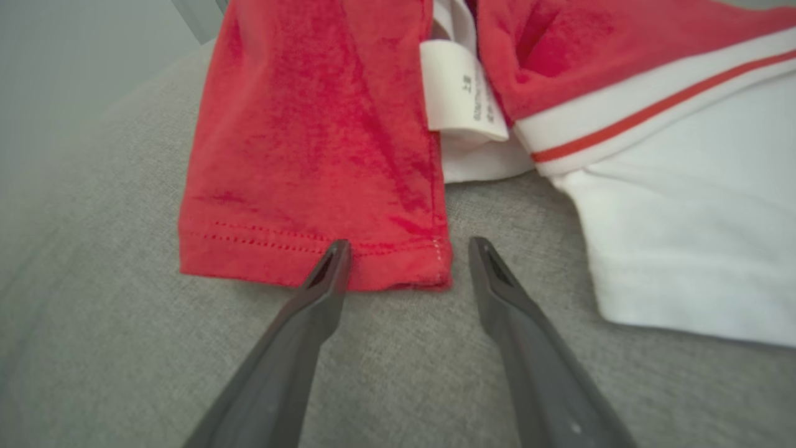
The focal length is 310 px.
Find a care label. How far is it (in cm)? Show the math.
Pixel: (462, 109)
Edge pixels: (424, 100), (489, 85)
Size in pixels = √((489 - 424)² + (100 - 85)²) = 67 px
True size ≈ 2.1 cm
Depth = focal length · true size / size in pixels = 310 · 2.1 / 67 = 9.7 cm
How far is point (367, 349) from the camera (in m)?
0.10
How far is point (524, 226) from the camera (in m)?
0.11
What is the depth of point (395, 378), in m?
0.09
